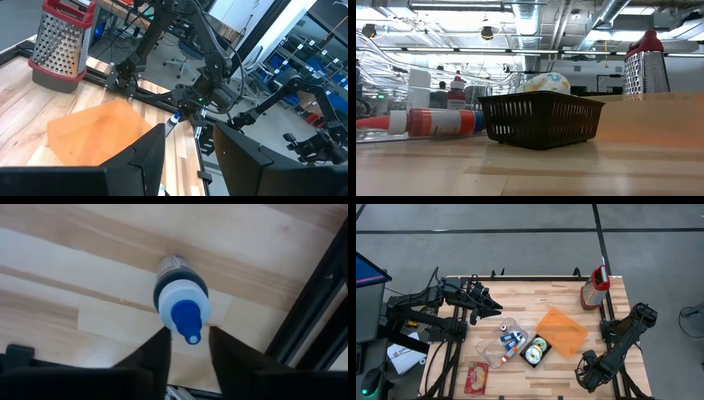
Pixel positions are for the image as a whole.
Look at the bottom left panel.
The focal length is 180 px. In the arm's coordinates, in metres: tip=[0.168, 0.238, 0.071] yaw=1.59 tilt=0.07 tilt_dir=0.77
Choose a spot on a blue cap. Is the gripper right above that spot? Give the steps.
Blue cap: pixel (187, 319)
Spot straight below the gripper: (180, 287)
Gap right in the image ~ -0.006 m, after correcting for the viewing angle (in raw pixels, the point is right of the landing spot)
Gap up in the image ~ 0.020 m, after correcting for the viewing angle (in raw pixels, the point is below the landing spot)
Image right, in the arm's axes = (cos(yaw), sin(yaw)) = (cos(1.59), sin(1.59)) = (-0.019, 1.000)
Image up, in the arm's axes = (-sin(yaw), cos(yaw)) = (-1.000, -0.019)
Move = gap right * image right + gap up * image up = -0.006 * (-0.019, 1.000) + 0.020 * (-1.000, -0.019) = (-0.020, -0.006) m
New position = tip + move = (0.168, 0.238) + (-0.020, -0.006) = (0.148, 0.232) m
Distance to move = sqrt((-0.020)**2 + (-0.006)**2) = 0.021 m
Lined up (within 0.02 m)? 0.021 >= 0.02, so no
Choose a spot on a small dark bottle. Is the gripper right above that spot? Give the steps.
Small dark bottle: pixel (179, 285)
Spot straight below the gripper: (180, 287)
Gap right in the image ~ -0.008 m
Gap up in the image ~ 0.030 m
Image right, in the arm's axes = (cos(yaw), sin(yaw)) = (cos(1.59), sin(1.59)) = (-0.019, 1.000)
Image up, in the arm's axes = (-sin(yaw), cos(yaw)) = (-1.000, -0.019)
Move = gap right * image right + gap up * image up = -0.008 * (-0.019, 1.000) + 0.030 * (-1.000, -0.019) = (-0.030, -0.009) m
New position = tip + move = (0.168, 0.238) + (-0.030, -0.009) = (0.138, 0.229) m
Distance to move = sqrt((-0.030)**2 + (-0.009)**2) = 0.031 m
Lined up (within 0.02 m)? 0.031 >= 0.02, so no
